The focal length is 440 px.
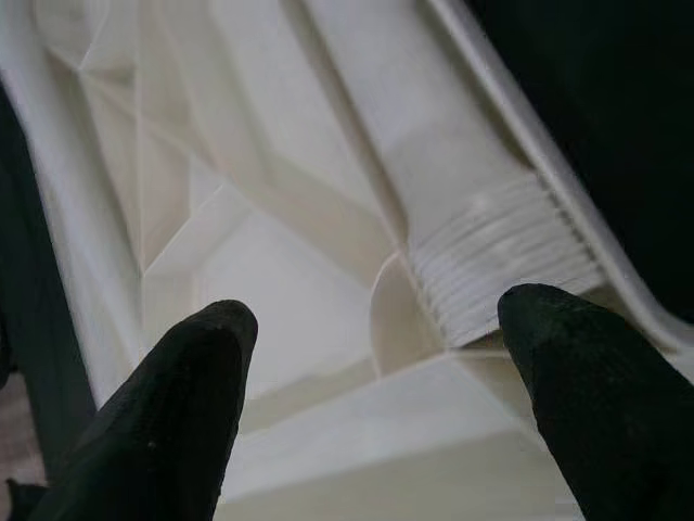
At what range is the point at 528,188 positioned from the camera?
123 mm

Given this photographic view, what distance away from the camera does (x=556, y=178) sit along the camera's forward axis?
0.122 meters

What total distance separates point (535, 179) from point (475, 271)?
0.101 ft

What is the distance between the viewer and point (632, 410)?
60 millimetres

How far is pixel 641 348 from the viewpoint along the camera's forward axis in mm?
68

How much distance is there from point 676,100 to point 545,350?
0.344 feet

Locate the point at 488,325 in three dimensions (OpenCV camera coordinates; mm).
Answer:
(40, 19, 128)

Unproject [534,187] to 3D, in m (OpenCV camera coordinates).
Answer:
(0.052, -0.020, 0.123)

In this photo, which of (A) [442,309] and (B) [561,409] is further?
(A) [442,309]

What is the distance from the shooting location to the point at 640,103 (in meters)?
0.137

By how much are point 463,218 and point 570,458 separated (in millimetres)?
74

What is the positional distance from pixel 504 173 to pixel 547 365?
6.5 cm

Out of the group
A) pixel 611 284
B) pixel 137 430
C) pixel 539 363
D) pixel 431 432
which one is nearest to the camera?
pixel 137 430

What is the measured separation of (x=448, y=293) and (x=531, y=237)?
0.030 meters

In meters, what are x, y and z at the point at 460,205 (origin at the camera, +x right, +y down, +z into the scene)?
(0.033, -0.016, 0.133)

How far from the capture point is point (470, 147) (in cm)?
13.3

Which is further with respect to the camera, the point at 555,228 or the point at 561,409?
the point at 555,228

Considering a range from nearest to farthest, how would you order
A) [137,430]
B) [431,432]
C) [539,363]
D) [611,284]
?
[137,430] < [539,363] < [611,284] < [431,432]

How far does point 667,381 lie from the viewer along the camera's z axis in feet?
0.204

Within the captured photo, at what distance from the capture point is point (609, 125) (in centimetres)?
13.9

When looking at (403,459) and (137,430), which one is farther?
(403,459)

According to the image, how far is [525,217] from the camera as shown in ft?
0.403
